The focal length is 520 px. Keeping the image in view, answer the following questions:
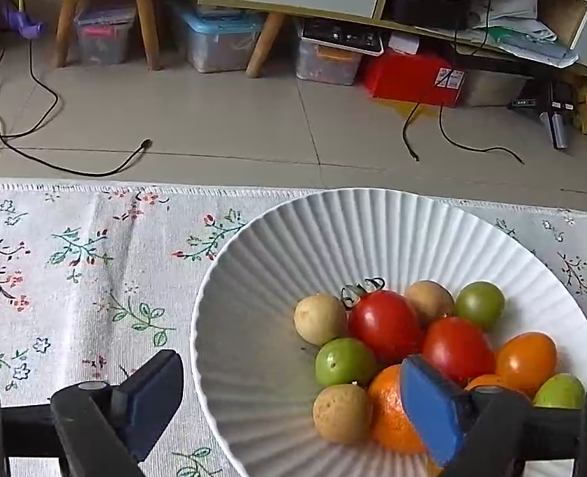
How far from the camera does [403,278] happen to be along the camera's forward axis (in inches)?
11.37

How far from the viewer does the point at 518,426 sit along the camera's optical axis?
0.084 metres

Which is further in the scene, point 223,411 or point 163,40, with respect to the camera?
point 163,40

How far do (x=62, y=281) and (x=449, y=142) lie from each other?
1004mm

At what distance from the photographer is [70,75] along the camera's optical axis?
3.373ft

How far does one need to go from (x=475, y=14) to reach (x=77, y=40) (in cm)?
91.1

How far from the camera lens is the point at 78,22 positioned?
99.2 cm

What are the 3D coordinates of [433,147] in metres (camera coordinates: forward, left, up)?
(1.085, -0.302, 0.196)

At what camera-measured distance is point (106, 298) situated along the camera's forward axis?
0.262 m

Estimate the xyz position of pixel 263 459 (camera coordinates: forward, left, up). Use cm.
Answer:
(18.4, 1.1, -8.3)

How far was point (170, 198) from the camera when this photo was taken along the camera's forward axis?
1.069ft

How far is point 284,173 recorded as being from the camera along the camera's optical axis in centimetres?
92.7

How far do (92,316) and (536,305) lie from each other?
9.53 inches

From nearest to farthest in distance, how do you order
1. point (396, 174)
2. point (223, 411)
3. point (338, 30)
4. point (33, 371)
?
point (223, 411)
point (33, 371)
point (396, 174)
point (338, 30)

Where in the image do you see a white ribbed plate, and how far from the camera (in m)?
[308,227], 0.280 m

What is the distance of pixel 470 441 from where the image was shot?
80mm

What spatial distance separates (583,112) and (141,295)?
4.665ft

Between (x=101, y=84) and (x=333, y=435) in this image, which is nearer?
(x=333, y=435)
